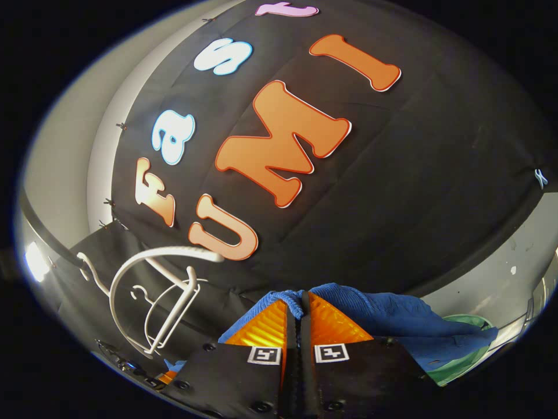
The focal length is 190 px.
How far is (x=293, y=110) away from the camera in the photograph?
20.23 inches

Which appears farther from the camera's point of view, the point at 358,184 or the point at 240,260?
the point at 240,260

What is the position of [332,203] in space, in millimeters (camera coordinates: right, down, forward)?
(184, -22, 621)

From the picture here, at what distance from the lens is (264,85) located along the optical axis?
49.6 centimetres

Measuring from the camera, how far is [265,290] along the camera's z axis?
0.863 meters

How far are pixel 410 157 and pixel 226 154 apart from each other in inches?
24.70

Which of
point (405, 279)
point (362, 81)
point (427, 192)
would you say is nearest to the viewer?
point (362, 81)

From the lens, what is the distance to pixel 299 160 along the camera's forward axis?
0.573 metres

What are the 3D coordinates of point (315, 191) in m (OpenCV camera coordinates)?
(0.121, -0.068, 0.613)

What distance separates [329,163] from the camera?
0.566m

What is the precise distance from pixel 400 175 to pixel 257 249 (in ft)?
2.076

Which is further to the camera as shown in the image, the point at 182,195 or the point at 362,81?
the point at 182,195

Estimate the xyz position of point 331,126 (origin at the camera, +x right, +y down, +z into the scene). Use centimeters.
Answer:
(15.6, -29.3, 51.2)

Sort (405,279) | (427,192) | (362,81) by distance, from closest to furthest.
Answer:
(362,81), (427,192), (405,279)

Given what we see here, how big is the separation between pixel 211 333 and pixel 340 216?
1065 millimetres

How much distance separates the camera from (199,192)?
693 millimetres

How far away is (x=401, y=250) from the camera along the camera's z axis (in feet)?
2.120

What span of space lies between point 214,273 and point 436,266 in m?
1.129

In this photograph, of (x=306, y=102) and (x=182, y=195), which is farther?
(x=182, y=195)

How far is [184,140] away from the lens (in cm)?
63.4

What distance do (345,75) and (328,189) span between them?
45.7 centimetres

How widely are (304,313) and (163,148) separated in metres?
0.854

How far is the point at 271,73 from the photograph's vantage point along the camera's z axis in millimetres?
473
